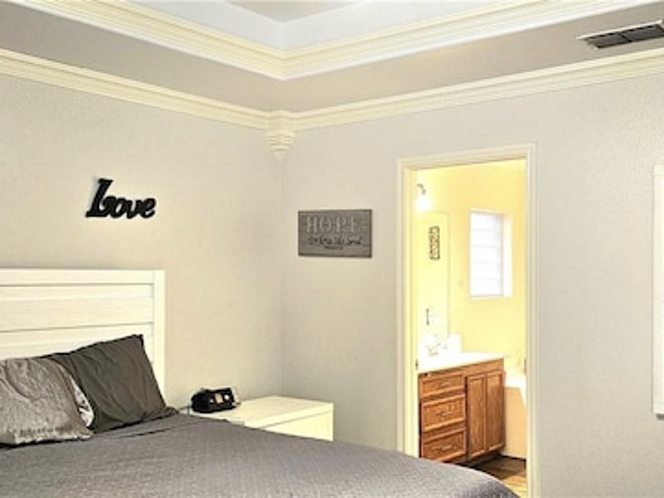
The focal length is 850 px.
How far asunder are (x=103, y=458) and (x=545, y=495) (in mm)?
2027

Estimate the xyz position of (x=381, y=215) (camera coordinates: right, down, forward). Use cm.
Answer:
(26, -17, 443)

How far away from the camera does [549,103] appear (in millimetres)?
3794

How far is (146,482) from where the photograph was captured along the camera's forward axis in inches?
99.7

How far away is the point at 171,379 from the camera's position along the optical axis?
424cm

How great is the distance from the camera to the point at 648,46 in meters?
3.33

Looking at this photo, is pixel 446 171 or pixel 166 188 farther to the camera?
pixel 446 171

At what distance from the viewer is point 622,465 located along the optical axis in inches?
140

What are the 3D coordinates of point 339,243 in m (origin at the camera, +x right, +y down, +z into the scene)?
(0.04, -0.03, 4.57)

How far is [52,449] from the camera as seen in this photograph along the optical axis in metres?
2.92

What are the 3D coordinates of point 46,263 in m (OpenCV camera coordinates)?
(-1.23, 0.06, 3.73)

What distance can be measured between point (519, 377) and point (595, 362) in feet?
7.17

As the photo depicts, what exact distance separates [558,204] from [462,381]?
5.67 feet

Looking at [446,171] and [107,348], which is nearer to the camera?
[107,348]

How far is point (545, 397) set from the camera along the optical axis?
3.80 meters

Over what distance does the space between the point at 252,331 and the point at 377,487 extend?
230cm

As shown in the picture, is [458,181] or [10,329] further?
[458,181]

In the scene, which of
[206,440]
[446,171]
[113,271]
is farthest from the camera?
[446,171]

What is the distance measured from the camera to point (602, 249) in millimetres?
3607

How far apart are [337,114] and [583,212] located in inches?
58.8

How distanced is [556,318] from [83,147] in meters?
2.26

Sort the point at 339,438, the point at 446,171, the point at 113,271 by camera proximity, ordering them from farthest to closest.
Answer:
the point at 446,171, the point at 339,438, the point at 113,271

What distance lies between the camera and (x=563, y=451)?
12.3 ft
